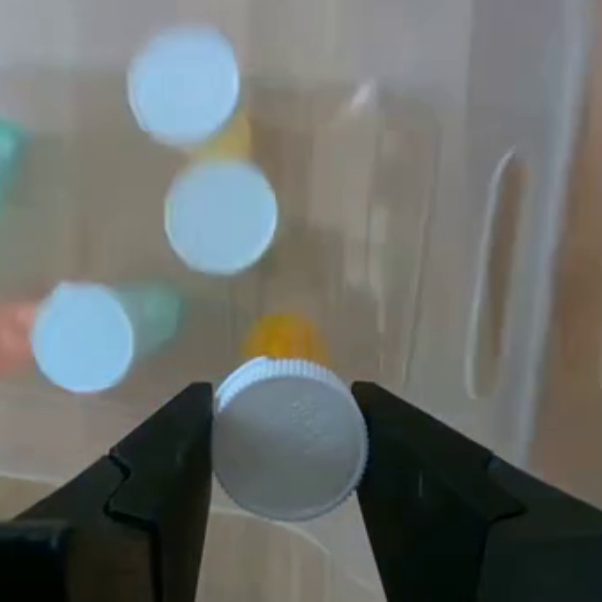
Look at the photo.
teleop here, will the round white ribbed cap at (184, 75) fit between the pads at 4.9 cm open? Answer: yes
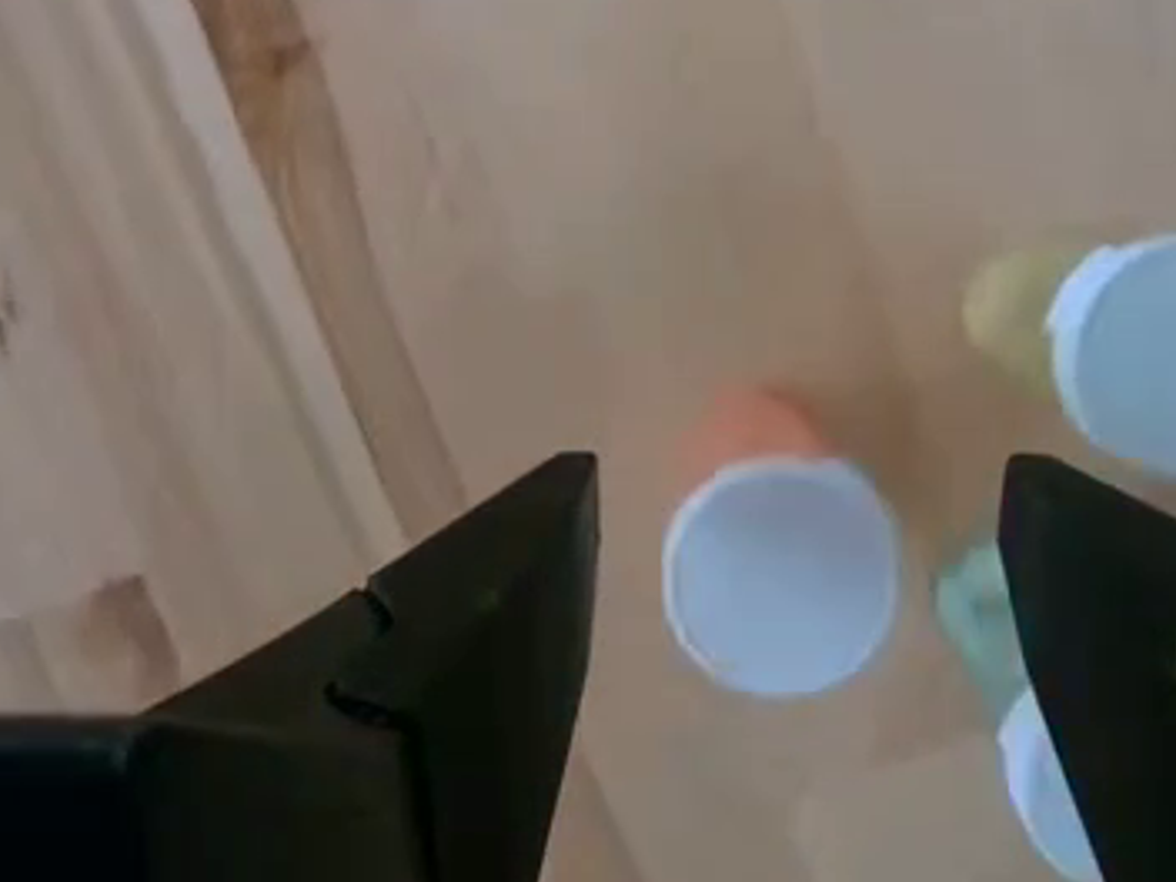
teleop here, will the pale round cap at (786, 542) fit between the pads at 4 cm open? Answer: yes
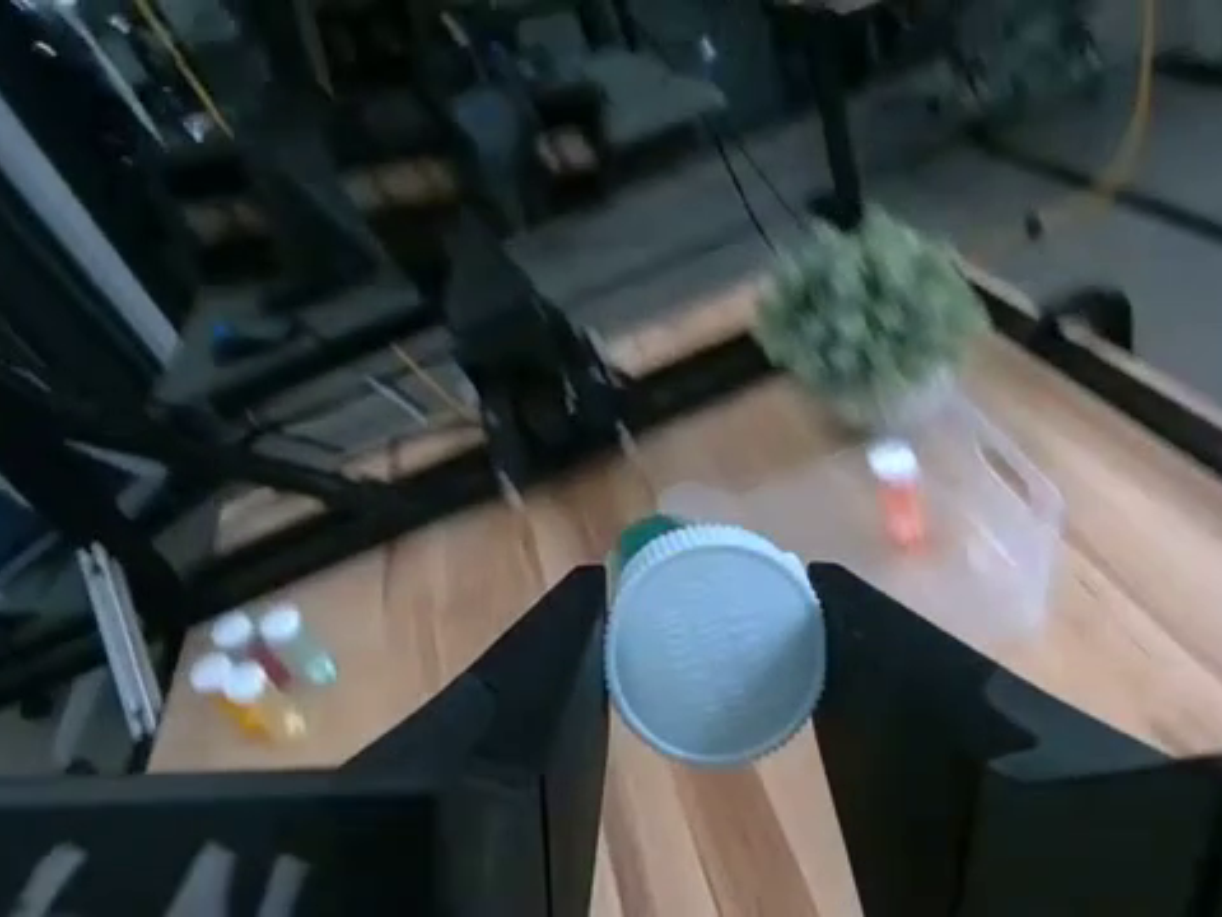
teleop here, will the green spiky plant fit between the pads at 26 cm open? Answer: yes
